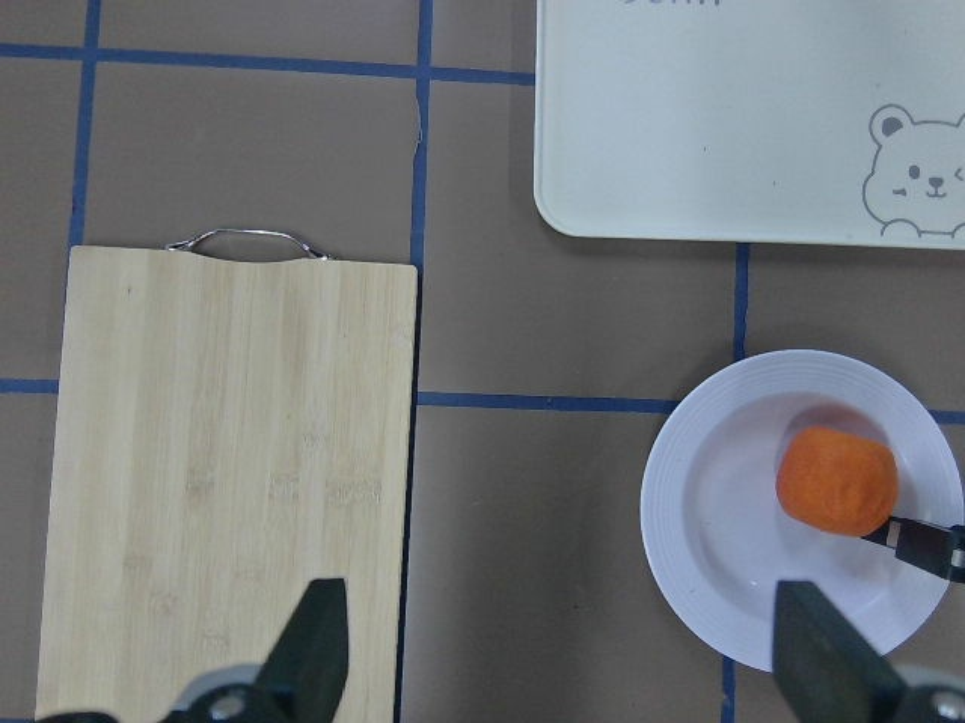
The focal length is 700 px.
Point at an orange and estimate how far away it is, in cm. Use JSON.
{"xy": [836, 475], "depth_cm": 46.1}
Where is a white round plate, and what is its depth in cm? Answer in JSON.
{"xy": [721, 541], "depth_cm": 50.2}
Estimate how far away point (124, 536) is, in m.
0.48
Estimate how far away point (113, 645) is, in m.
0.48
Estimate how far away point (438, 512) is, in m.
0.50
